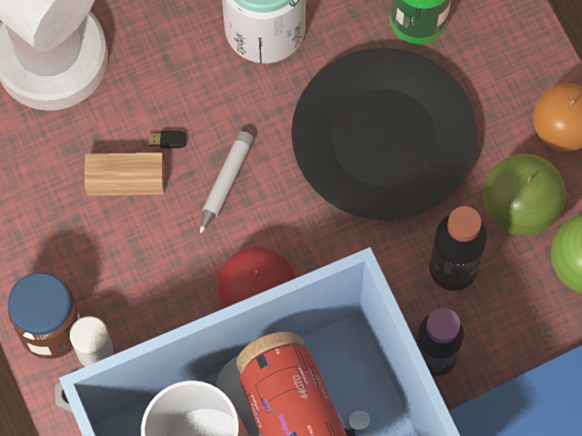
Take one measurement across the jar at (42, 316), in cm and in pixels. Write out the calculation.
Real size ≈ 6.1 cm
Edges: (15, 330), (74, 300)
Size in the image = √((74 - 15)² + (330 - 300)²) = 66 px
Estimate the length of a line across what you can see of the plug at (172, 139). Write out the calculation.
Real size ≈ 3.8 cm
Edges: (148, 139), (185, 139)
Size in the image = 185 - 148 = 37 px
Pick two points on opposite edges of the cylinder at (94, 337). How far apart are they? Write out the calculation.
Real size ≈ 3.4 cm
Edges: (74, 346), (107, 332)
Size in the image = √((107 - 74)² + (346 - 332)²) = 36 px
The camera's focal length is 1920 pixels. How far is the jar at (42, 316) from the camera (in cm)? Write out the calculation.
Distance from the camera = focal length · real size / size in the image = 1920 · 6.1 / 66 = 177.5 cm
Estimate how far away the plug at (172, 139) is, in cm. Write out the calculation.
Distance from the camera = focal length · real size / size in the image = 1920 · 3.8 / 37 = 197.2 cm
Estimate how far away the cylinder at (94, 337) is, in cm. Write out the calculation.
Distance from the camera = focal length · real size / size in the image = 1920 · 3.4 / 36 = 181.3 cm
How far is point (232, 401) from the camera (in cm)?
179.8
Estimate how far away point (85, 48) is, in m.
1.939
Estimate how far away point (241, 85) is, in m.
1.963
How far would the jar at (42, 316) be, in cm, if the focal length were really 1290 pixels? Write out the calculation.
Distance from the camera = focal length · real size / size in the image = 1290 · 6.1 / 66 = 119.2 cm
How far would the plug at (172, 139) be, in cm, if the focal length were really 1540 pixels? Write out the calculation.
Distance from the camera = focal length · real size / size in the image = 1540 · 3.8 / 37 = 158.2 cm
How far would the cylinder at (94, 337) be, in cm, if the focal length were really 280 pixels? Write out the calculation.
Distance from the camera = focal length · real size / size in the image = 280 · 3.4 / 36 = 26.4 cm
